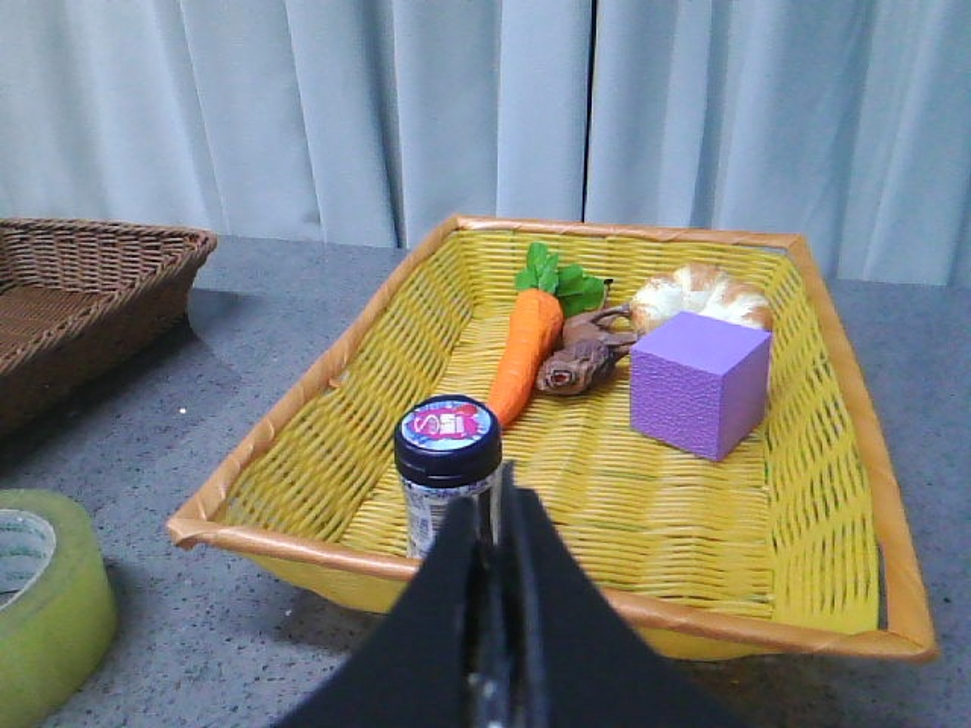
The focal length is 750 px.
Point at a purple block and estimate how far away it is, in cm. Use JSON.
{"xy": [700, 367], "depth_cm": 41.1}
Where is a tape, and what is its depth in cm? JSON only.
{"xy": [58, 618], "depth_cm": 30.6}
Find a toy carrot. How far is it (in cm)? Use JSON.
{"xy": [554, 291], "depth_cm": 55.9}
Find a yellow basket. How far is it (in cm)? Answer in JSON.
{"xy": [744, 554], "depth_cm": 36.6}
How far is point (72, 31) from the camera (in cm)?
78.3
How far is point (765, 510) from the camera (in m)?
0.395
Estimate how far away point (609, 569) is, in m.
0.359
